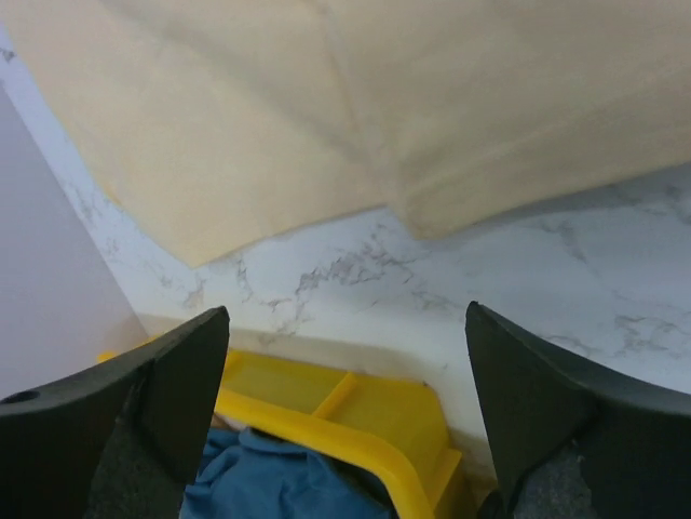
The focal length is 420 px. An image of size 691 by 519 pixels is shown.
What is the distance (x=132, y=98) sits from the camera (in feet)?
0.89

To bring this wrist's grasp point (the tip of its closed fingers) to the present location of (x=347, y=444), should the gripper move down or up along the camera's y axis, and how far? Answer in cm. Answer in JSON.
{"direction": "down", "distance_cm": 6.9}

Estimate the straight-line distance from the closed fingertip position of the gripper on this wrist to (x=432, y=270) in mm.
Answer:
64

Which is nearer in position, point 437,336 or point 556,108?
point 556,108

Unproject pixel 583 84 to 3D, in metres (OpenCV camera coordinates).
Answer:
(0.071, -0.054, 0.128)

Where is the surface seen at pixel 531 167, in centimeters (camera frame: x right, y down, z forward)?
(6.4, -3.3, 14.9)

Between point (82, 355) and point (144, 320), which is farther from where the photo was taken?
point (144, 320)

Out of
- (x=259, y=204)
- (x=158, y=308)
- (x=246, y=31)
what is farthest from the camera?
(x=158, y=308)

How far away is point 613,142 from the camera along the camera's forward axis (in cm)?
13.0

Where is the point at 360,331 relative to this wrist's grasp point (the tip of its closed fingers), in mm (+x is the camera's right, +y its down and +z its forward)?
(7, 23, 102)

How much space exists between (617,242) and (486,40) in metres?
0.08

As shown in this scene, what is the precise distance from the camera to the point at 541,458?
0.09 metres

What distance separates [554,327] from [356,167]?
10.9 centimetres

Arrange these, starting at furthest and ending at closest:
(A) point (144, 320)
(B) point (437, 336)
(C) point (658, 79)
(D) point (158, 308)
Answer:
(A) point (144, 320), (D) point (158, 308), (B) point (437, 336), (C) point (658, 79)

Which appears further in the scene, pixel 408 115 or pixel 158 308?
pixel 158 308

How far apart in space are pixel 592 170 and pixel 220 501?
31.5 centimetres

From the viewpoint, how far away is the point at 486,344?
0.425 ft

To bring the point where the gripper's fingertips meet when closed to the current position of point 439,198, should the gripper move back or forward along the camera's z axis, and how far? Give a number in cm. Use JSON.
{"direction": "forward", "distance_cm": 2.7}

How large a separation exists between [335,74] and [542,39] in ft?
0.27

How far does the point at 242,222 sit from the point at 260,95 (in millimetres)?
87

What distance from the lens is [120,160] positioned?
320 millimetres

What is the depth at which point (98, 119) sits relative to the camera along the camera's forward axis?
30.9 centimetres

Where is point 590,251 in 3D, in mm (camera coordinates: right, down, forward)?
(86, -4, 151)

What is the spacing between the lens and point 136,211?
348 millimetres

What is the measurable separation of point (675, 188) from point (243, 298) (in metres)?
0.26

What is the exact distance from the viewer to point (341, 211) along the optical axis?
212 millimetres

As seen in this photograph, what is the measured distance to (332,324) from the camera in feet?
0.87
